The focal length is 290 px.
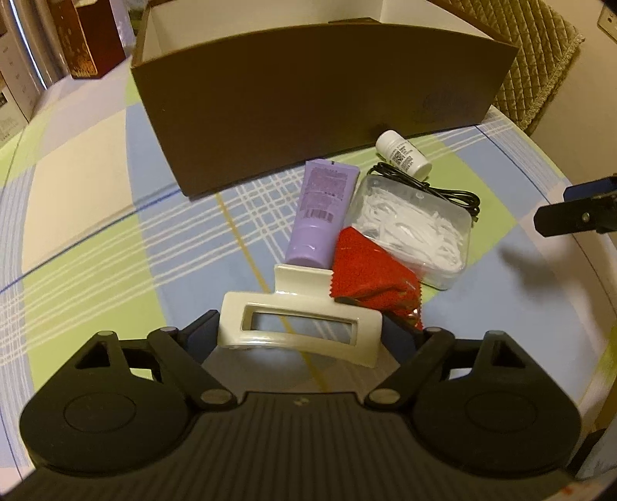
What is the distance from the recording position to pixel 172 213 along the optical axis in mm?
210

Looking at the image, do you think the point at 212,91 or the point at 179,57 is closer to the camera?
the point at 179,57

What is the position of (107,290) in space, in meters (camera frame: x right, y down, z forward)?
(-0.146, 0.034, 0.178)

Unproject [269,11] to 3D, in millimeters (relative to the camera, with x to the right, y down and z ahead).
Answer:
(-43, -310, 287)

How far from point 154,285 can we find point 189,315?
0.037 meters

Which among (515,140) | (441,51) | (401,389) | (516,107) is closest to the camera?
(401,389)

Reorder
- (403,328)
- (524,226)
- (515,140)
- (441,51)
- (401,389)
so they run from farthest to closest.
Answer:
(515,140), (524,226), (441,51), (403,328), (401,389)

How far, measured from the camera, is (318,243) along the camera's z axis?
0.548 ft

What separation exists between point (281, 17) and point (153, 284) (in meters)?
0.365

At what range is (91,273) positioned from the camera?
0.183 metres

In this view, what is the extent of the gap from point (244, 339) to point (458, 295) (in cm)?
14.7

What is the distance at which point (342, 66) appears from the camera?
160 mm

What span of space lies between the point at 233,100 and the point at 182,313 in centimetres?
13.8

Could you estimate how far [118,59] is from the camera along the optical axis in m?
0.337

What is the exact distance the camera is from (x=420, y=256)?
0.166 meters

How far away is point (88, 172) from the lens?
230mm

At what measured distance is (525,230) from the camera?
20.8 cm

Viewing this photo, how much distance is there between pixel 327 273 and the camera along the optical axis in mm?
148

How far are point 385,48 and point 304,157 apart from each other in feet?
0.358

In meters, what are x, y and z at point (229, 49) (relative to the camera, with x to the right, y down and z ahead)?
(-0.038, -0.104, 0.124)

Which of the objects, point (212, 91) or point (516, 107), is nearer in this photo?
point (212, 91)

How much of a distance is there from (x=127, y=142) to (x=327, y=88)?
0.214 metres

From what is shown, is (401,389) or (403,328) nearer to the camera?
(401,389)
